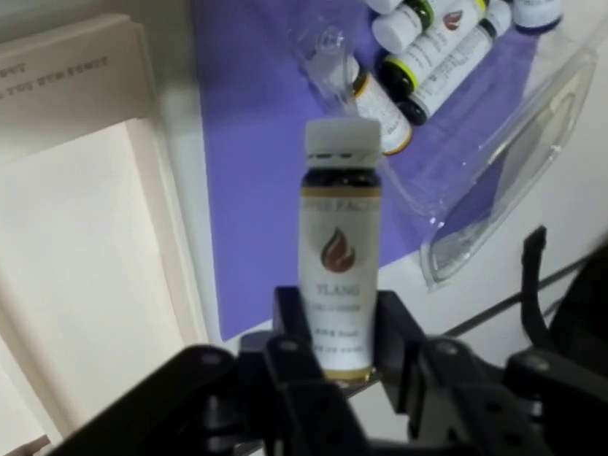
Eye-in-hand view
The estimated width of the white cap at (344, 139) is 0.6 inches.
